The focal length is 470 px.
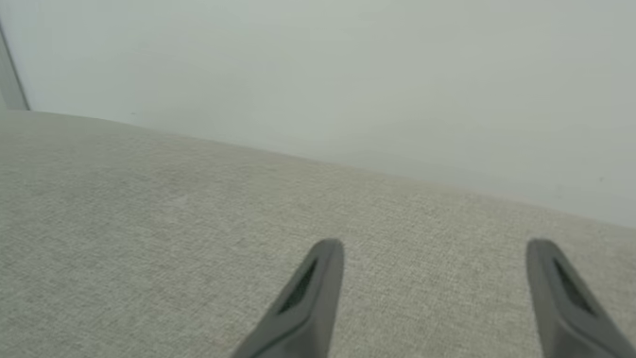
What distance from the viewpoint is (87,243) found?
270mm

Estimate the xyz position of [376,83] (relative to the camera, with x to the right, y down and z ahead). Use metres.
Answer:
(0.068, -0.110, 0.541)

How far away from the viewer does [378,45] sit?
52.4 centimetres

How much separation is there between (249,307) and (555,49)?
37.7cm

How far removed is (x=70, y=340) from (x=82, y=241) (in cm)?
8.3

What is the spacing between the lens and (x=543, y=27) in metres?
0.418

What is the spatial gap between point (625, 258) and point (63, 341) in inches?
10.76

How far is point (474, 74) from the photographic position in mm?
470

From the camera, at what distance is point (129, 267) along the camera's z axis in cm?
24.6

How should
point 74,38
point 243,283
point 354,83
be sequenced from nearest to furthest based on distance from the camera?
point 243,283 → point 354,83 → point 74,38

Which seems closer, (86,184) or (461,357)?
(461,357)

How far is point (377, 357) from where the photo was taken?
0.173 metres

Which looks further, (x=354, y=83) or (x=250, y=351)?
(x=354, y=83)

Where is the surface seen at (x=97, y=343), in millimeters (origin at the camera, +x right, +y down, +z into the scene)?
(-85, 65, 196)

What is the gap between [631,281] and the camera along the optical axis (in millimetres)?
206

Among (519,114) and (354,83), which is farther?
(354,83)

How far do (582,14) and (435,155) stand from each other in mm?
210

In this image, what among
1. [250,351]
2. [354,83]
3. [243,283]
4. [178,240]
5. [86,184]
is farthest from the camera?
[354,83]

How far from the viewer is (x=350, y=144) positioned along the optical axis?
1.929ft

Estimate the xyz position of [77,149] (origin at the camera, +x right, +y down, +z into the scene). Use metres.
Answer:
(-0.192, -0.022, 0.431)

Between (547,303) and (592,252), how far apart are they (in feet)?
0.634

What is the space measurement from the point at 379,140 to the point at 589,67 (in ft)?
0.813

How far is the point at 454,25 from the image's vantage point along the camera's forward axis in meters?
0.469
